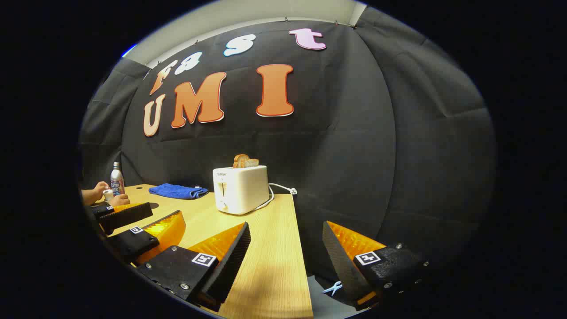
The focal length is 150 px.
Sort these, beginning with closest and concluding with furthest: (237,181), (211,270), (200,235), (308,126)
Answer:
1. (211,270)
2. (200,235)
3. (237,181)
4. (308,126)

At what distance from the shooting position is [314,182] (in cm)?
61.6

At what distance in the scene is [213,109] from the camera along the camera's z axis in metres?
0.570

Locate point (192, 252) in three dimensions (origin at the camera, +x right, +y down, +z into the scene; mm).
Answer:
(-57, 58, 68)

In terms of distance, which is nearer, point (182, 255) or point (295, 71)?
point (182, 255)

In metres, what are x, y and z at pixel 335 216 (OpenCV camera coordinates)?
(0.233, 0.206, 0.564)

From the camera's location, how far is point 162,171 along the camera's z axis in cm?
66.7

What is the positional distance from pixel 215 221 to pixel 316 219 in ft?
1.447

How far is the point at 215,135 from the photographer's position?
23.83 inches

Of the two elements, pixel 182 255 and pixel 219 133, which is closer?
pixel 182 255

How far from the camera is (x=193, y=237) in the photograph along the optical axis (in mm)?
267

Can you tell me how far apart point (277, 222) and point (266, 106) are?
50.6 centimetres

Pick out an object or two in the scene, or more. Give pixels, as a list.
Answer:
- small pale clip (332, 288)
- wooden table (283, 274)

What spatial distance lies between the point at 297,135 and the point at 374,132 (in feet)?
1.038

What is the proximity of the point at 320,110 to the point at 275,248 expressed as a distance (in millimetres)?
578

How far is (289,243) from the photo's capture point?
280mm

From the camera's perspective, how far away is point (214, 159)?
25.15 inches

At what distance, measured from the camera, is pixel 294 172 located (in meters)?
0.639
